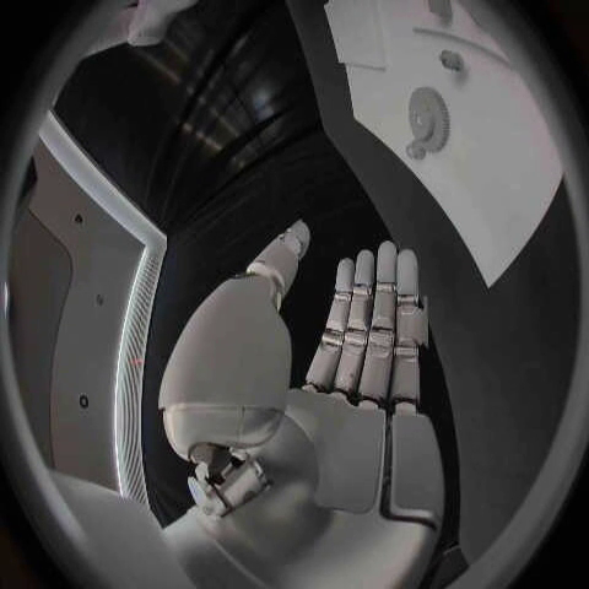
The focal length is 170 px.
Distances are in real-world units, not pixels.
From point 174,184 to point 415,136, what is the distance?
75.34 inches

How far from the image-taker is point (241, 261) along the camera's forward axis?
1076 mm

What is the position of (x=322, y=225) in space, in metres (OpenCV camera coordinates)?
(0.151, -0.329, 0.946)

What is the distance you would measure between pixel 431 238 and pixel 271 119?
4.909 ft

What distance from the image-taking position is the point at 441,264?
0.207 m

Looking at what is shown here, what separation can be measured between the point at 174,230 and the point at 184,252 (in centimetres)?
54.3

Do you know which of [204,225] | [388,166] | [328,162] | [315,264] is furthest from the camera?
[204,225]

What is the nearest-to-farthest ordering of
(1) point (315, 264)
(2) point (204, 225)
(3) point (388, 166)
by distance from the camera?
(3) point (388, 166)
(1) point (315, 264)
(2) point (204, 225)

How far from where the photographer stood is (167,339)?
3.872ft

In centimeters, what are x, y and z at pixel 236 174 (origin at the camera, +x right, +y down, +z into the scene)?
(-60.3, -96.2, 144.6)

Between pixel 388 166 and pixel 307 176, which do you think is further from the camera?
pixel 307 176

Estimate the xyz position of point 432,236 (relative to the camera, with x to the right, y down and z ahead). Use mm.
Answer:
(218, -75, 209)

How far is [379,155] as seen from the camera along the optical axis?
0.286 meters

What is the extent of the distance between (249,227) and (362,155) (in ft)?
3.053

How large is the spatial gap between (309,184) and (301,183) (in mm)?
71

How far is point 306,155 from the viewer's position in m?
1.190

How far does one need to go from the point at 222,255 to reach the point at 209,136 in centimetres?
87.8

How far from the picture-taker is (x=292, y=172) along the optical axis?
46.22 inches

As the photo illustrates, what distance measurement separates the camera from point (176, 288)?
4.255 ft

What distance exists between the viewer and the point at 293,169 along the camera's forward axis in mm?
1181

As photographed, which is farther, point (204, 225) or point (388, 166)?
point (204, 225)

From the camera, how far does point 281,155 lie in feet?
4.271

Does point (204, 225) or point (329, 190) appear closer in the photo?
point (329, 190)
